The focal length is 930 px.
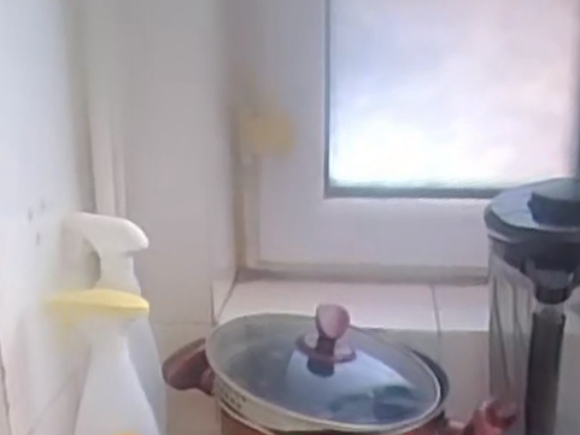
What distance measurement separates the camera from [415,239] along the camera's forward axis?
1.225 metres

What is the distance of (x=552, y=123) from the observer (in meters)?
1.262

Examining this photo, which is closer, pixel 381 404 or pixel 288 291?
pixel 381 404

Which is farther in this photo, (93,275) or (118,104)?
(118,104)

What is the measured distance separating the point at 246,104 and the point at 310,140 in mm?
142

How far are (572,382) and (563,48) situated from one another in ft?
1.534

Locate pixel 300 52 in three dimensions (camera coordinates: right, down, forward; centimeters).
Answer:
(1.2, -19.9, 113.6)

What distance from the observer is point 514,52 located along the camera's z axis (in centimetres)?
120.3

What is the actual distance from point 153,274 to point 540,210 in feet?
1.693

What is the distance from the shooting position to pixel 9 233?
0.874 meters

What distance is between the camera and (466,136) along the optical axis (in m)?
1.248

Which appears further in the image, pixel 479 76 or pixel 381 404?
pixel 479 76

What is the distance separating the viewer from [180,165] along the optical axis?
135.5cm

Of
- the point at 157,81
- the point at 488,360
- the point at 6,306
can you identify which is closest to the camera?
the point at 6,306

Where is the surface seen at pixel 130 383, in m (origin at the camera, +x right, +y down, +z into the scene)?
(-0.153, 0.160, 0.876)

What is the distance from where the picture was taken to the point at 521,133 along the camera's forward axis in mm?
1263

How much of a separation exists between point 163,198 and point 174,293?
24.9 centimetres

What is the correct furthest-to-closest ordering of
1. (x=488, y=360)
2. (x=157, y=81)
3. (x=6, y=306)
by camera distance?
(x=157, y=81)
(x=488, y=360)
(x=6, y=306)

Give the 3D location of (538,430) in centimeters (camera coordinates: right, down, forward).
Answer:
(22.7, 19.6, 85.5)

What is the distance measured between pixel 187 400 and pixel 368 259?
302mm

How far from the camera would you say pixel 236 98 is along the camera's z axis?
1.204 meters

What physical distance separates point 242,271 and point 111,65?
32.6 cm

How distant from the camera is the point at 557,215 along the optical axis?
2.927 feet
